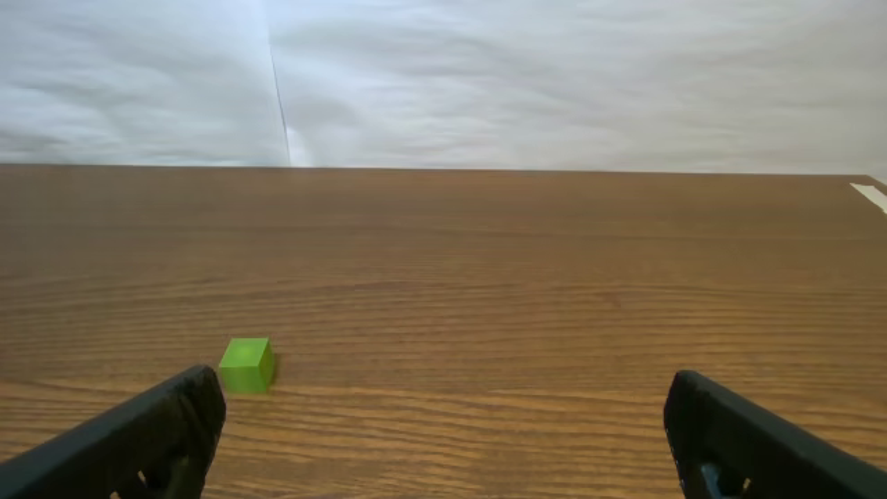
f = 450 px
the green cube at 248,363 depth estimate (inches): 11.6
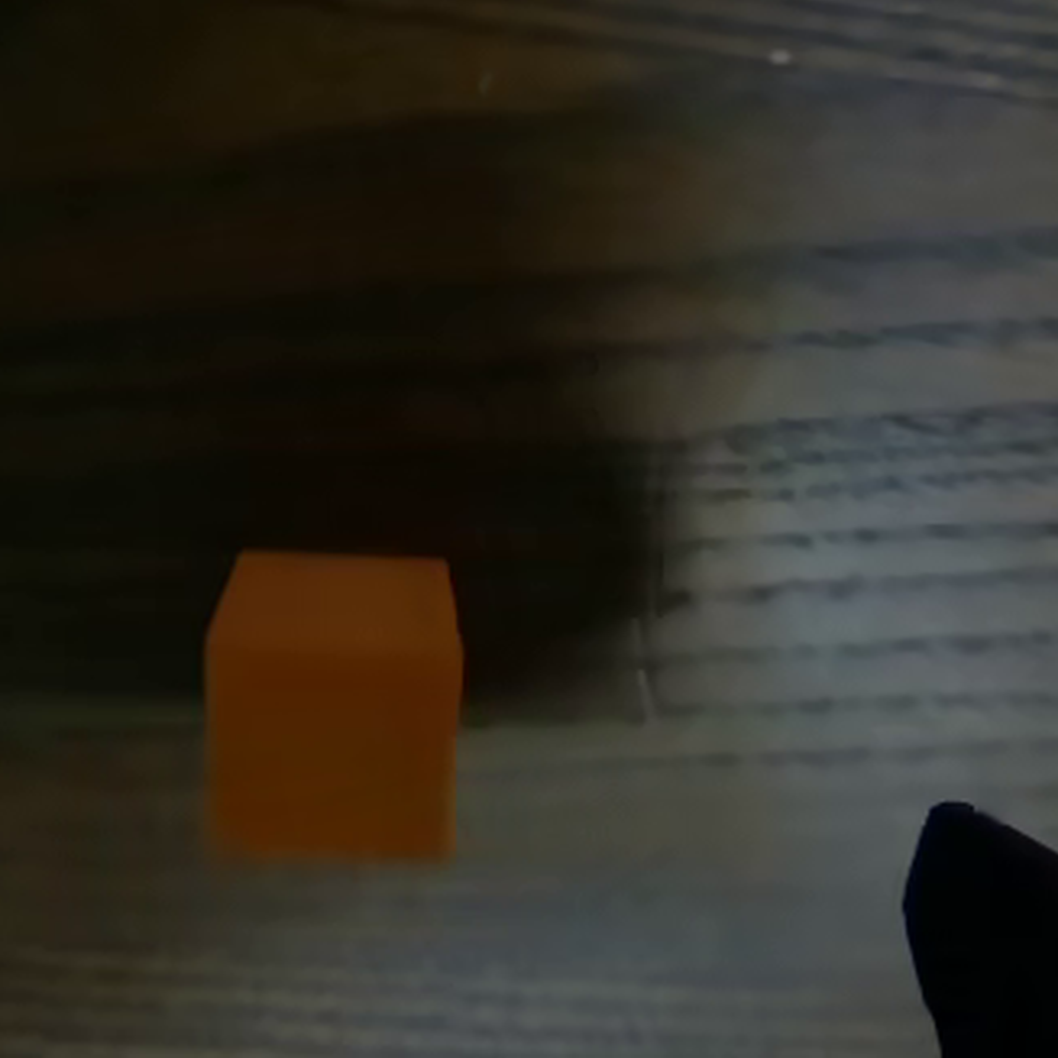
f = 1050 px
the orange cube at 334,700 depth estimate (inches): 4.0
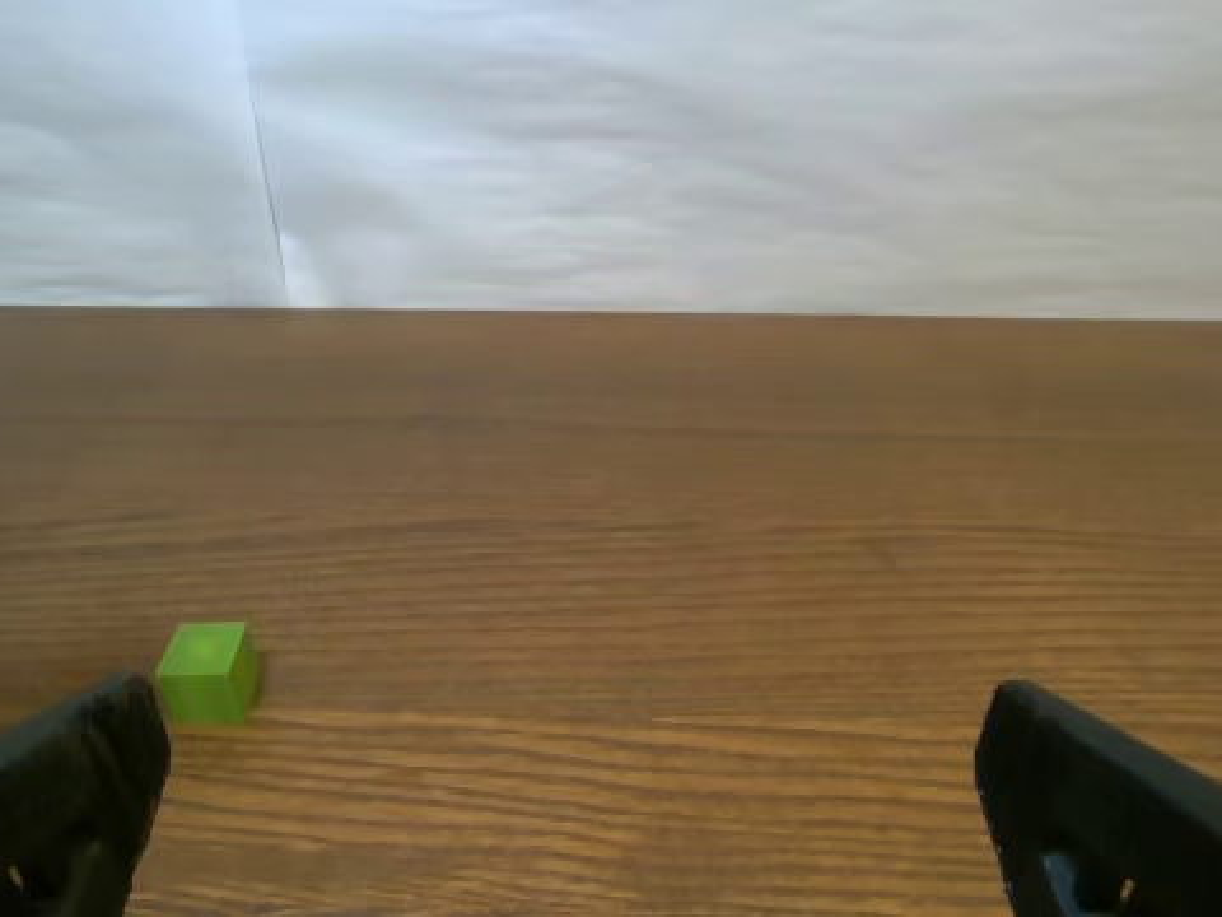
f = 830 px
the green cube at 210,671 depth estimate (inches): 11.5
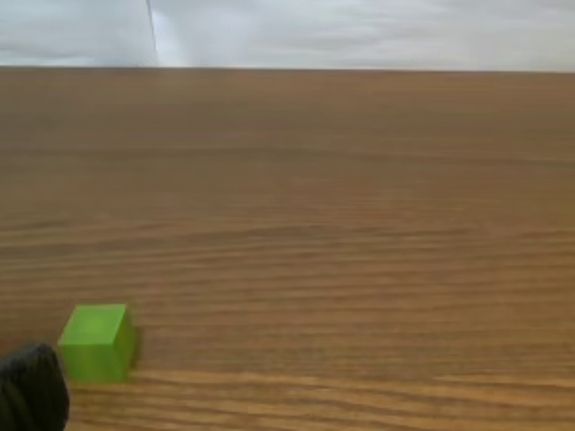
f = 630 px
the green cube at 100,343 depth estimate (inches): 11.5
